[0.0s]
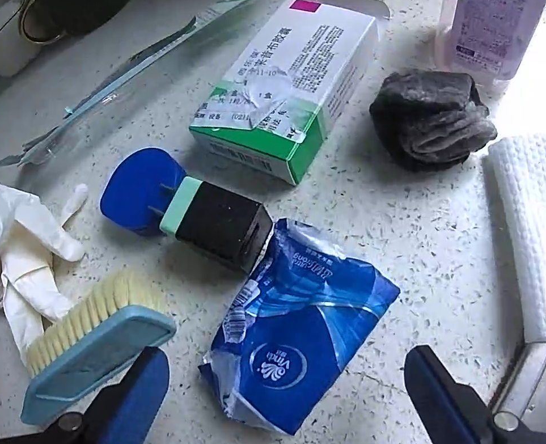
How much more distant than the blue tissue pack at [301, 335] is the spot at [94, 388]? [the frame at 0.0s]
Around 3 cm
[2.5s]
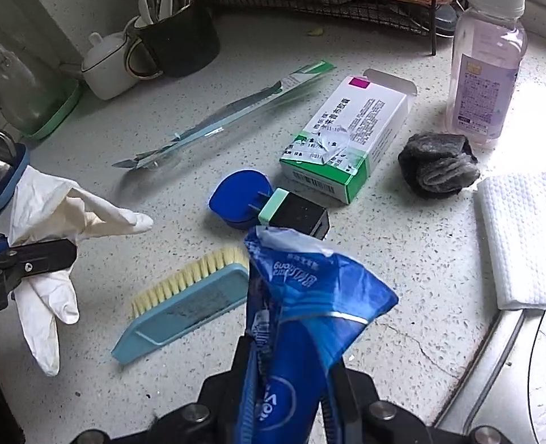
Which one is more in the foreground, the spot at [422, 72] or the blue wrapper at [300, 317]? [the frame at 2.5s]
The blue wrapper at [300, 317]
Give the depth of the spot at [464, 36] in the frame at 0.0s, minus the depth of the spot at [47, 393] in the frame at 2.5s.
-10 cm
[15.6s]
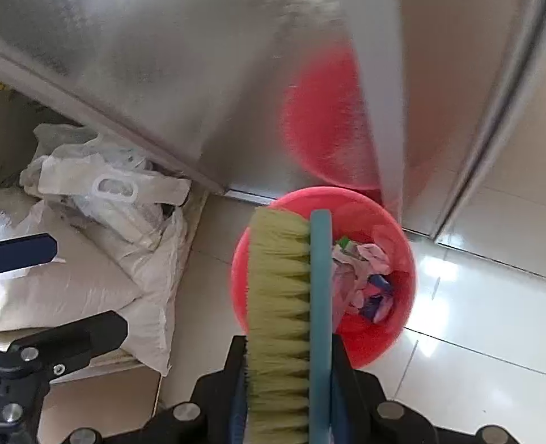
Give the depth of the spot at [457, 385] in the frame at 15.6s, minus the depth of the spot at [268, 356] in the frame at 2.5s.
41 cm
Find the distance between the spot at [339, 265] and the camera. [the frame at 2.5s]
Around 10 cm
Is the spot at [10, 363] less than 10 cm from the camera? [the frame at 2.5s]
Nope
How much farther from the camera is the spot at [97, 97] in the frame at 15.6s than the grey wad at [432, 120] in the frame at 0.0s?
18 cm
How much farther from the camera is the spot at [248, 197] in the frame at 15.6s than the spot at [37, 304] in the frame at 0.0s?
48 cm
